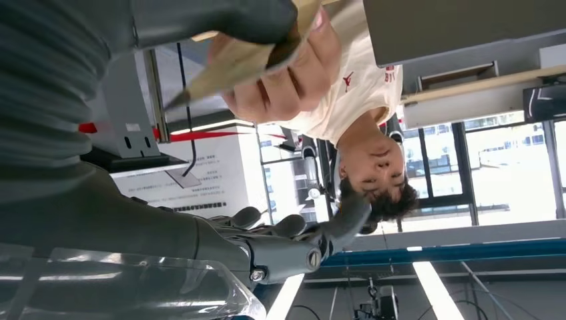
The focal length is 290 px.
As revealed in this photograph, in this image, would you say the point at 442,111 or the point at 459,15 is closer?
the point at 459,15

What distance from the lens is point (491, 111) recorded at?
2.511 meters

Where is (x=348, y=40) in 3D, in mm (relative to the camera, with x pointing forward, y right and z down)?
(750, 171, -322)

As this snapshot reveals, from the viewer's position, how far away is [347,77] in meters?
0.809

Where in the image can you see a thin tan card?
[234, 60]

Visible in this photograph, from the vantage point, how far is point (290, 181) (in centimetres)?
615.3

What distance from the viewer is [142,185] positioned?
19.462 feet

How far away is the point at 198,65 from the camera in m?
2.873

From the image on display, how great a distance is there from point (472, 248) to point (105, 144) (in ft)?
14.110

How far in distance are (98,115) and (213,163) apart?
439.6 cm

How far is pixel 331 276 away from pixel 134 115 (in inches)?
156.26

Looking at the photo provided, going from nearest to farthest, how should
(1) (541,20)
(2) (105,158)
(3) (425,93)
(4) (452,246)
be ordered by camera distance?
(1) (541,20) → (2) (105,158) → (3) (425,93) → (4) (452,246)

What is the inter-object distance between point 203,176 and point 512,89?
468.7cm

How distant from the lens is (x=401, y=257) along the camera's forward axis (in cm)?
395.7

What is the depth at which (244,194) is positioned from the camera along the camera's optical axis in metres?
5.311

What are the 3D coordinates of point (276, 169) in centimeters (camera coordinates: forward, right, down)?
(621.9, -12.6, 12.3)

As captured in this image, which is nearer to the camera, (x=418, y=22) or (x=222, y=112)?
(x=418, y=22)

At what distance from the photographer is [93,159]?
1.010 m
